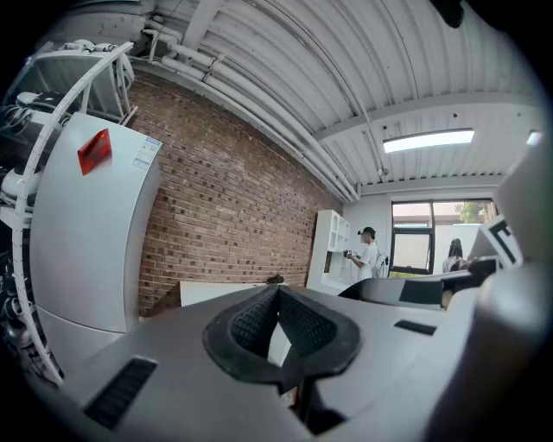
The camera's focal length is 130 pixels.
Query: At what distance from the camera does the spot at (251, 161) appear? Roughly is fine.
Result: 139 cm
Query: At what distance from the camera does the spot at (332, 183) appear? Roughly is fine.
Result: 238 cm
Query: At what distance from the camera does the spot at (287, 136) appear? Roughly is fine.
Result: 145 cm
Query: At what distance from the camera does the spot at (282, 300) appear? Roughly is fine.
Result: 10 cm
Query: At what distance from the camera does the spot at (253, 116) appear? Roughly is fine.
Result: 119 cm
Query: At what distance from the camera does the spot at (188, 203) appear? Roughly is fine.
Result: 99 cm
